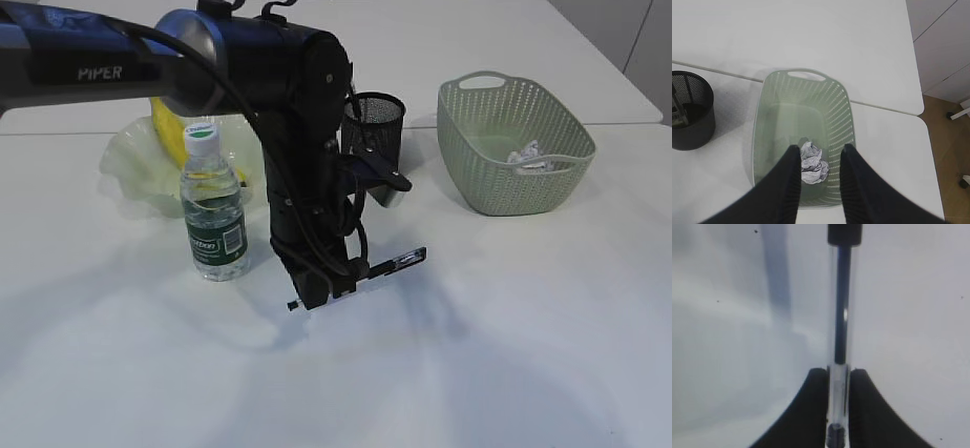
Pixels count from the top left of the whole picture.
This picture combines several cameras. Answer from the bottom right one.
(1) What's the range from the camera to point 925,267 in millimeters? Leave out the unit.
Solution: 151
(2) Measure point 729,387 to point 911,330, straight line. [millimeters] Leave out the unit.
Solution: 101
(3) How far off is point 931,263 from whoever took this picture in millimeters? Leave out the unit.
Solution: 151
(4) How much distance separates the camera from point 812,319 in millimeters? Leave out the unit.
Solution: 159
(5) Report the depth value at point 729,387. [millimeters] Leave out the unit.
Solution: 173
